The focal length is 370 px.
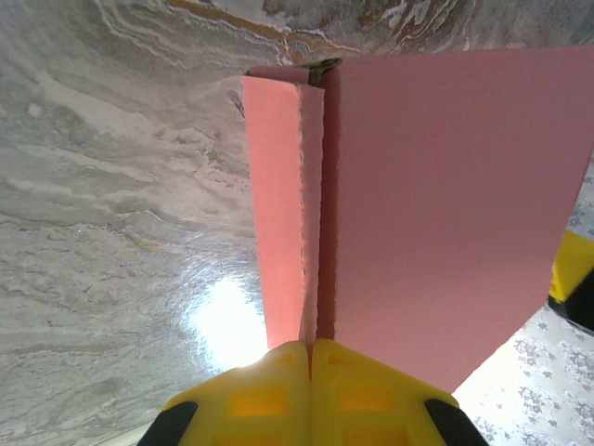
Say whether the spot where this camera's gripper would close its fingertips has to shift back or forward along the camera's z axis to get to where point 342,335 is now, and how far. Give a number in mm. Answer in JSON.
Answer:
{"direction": "forward", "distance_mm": 18}

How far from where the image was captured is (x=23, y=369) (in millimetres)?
133

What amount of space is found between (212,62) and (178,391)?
0.225 meters

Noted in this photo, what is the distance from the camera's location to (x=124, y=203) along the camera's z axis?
0.345 feet

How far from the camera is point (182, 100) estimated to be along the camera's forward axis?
3.64 inches

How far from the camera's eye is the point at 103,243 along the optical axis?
0.111 m

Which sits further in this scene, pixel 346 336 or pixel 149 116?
pixel 346 336

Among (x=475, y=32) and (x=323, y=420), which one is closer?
(x=323, y=420)

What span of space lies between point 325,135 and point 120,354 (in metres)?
0.144

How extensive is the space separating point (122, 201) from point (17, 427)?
0.435 ft

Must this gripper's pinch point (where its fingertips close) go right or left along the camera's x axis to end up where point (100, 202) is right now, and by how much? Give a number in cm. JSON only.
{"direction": "left", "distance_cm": 5.7}

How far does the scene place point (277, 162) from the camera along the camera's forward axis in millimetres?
93

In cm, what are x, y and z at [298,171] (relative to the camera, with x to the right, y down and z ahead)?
(-0.1, -1.2, 8.3)

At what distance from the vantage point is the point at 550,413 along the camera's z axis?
0.623 meters

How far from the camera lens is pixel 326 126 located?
0.269 ft

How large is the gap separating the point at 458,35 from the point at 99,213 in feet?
0.463

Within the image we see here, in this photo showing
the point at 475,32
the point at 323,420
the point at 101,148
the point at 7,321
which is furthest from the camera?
the point at 475,32

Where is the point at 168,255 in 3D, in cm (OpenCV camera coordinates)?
(-4.9, 1.2, 13.4)

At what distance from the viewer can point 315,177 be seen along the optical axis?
8.4 cm

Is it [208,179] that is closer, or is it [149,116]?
[149,116]

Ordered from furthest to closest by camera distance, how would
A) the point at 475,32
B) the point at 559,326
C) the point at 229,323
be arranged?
the point at 559,326, the point at 229,323, the point at 475,32

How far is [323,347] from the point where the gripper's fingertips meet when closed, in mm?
12

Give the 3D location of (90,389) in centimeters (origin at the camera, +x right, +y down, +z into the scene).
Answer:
(-10.1, 7.9, 17.2)

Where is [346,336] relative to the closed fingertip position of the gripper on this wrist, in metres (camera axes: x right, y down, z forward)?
(0.013, 0.000, 0.019)

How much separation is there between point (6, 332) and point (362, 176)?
0.396 feet

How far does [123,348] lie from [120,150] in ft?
0.355

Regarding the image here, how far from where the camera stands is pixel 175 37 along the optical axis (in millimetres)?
80
